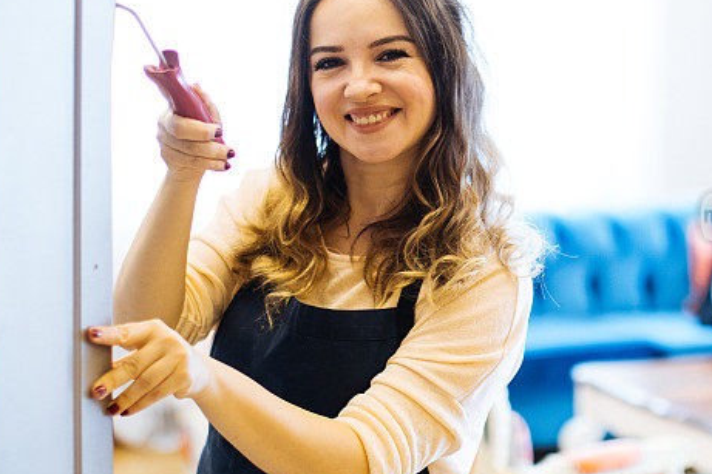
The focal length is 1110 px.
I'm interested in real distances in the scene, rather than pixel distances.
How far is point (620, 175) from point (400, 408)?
170 inches

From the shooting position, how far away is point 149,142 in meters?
4.28

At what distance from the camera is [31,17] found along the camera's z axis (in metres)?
0.76

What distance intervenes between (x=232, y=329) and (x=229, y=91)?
10.7ft

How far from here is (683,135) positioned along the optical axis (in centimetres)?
539

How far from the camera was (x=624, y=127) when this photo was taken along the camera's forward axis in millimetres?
5130

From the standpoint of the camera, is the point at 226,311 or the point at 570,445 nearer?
the point at 226,311

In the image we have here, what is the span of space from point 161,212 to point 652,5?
4511 mm

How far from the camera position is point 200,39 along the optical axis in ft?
14.3

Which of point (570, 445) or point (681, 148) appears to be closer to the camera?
point (570, 445)

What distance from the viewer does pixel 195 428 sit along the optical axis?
3019 millimetres

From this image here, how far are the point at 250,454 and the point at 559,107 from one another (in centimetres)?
427

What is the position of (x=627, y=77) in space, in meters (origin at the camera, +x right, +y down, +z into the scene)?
(1.27, -0.75, 5.12)

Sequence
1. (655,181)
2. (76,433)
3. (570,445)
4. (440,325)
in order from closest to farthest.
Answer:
(76,433), (440,325), (570,445), (655,181)

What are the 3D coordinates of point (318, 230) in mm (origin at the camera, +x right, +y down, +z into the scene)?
(-41, -7, 1251)

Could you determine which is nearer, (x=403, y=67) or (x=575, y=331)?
(x=403, y=67)

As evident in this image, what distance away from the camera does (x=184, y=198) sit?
3.36 feet

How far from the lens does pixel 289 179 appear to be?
1288 mm

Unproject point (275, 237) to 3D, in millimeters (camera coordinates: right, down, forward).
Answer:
(-89, 0, 1250)

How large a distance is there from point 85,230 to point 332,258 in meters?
0.45

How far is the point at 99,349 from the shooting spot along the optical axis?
85 cm

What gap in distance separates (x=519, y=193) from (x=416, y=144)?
379 centimetres

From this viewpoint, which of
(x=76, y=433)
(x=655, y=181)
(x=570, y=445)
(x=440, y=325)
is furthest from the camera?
(x=655, y=181)
